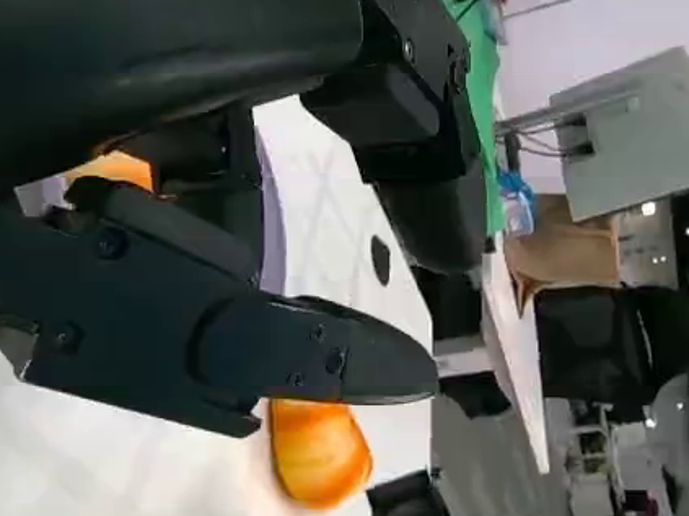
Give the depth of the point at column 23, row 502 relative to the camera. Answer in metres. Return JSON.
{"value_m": 0.24}
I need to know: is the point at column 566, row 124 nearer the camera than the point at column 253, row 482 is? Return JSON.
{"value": false}
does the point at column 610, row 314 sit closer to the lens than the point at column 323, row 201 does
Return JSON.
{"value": false}
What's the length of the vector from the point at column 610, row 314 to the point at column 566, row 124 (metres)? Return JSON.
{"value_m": 1.01}
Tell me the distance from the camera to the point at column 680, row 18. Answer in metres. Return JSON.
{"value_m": 1.98}
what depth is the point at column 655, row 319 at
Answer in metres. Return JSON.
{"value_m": 2.18}
